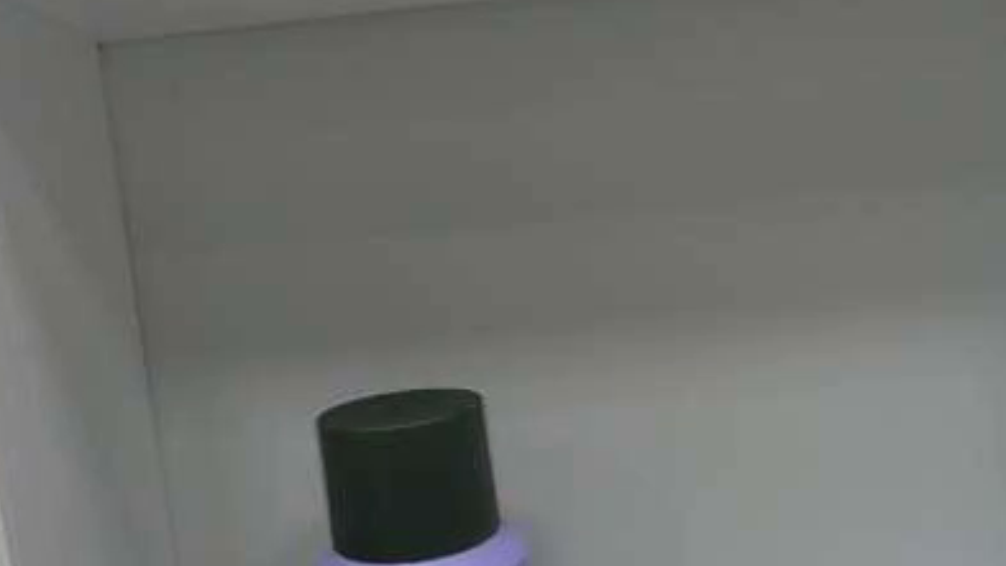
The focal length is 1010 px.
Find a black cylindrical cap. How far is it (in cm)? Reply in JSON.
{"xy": [405, 454], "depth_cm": 19.1}
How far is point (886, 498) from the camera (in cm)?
26.0
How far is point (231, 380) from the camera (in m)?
0.259
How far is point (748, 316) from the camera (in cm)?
25.3
